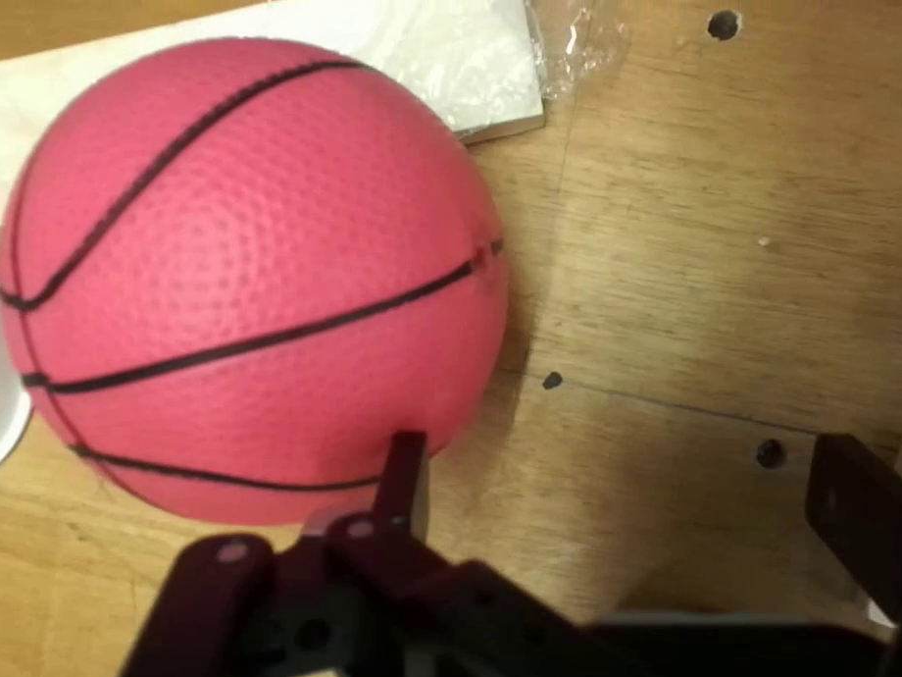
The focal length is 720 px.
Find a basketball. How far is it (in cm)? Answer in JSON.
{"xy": [254, 276], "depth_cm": 13.0}
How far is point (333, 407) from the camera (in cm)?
14.4
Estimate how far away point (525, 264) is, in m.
0.233
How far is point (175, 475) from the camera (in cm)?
14.4
